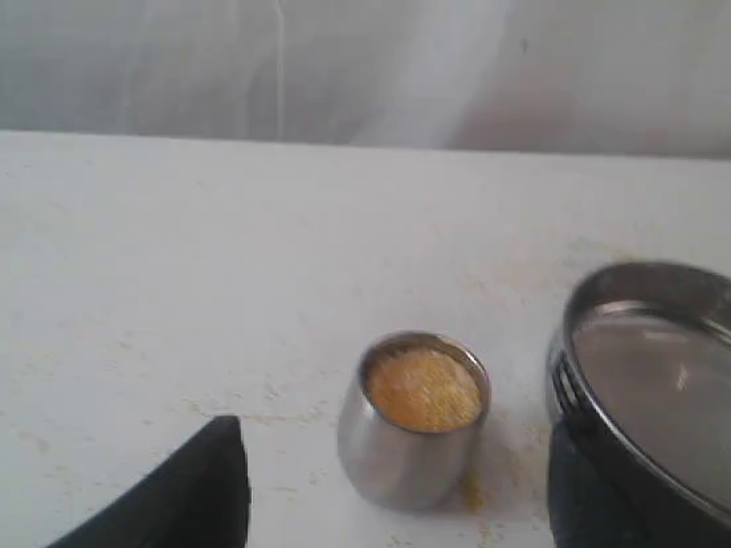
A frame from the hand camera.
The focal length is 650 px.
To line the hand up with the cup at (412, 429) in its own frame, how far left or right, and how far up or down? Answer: It's 0.008 meters right and 0.089 meters down in the gripper's frame.
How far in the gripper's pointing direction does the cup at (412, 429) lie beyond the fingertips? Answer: 0.149 meters along the approach axis.
